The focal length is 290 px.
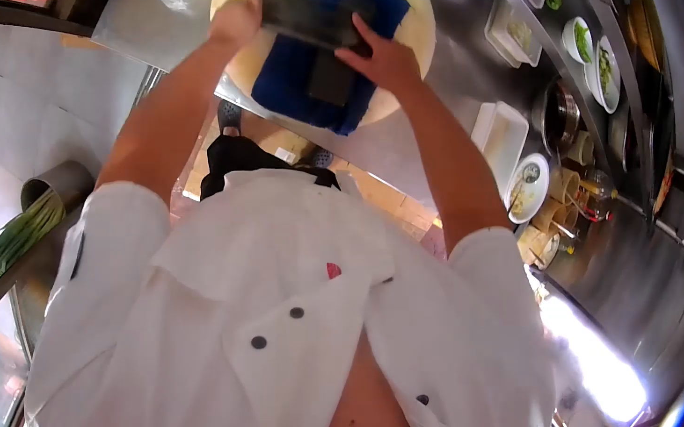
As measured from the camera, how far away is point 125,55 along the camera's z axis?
42.1 cm

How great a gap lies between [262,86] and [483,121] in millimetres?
559

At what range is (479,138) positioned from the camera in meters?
0.68

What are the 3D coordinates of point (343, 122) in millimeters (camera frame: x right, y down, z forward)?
(5, -179, 546)

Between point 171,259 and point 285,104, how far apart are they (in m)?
0.42

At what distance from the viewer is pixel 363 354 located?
0.20 meters

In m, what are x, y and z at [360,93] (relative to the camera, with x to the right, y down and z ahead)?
(0.042, -0.232, 0.528)

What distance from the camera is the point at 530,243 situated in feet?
3.06

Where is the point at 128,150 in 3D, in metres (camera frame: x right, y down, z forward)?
(-0.215, -0.062, 0.228)

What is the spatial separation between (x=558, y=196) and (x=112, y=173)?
1269 mm

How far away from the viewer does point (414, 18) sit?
19.72 inches

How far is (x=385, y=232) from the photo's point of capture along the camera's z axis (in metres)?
0.37

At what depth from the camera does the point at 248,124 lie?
1269mm

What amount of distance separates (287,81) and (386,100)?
20.6 centimetres

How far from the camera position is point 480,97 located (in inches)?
31.32

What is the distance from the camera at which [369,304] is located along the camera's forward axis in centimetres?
24.0
